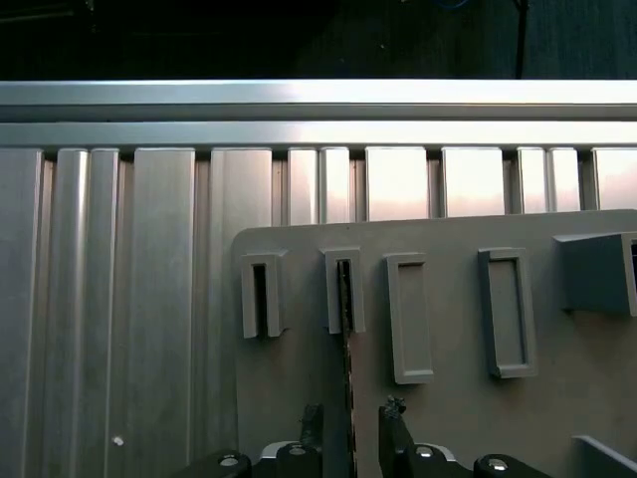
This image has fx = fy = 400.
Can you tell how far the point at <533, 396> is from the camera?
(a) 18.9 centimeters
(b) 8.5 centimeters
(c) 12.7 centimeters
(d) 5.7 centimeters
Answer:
(a)
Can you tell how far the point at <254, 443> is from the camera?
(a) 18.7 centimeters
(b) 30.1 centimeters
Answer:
(a)
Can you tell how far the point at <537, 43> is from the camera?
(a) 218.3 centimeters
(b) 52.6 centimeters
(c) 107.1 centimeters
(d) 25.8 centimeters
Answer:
(c)
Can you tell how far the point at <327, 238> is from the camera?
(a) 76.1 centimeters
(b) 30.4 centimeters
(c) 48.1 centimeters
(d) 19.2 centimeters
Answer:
(d)
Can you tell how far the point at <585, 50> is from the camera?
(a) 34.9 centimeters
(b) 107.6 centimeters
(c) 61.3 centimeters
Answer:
(b)
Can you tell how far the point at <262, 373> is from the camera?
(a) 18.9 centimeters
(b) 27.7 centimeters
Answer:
(a)
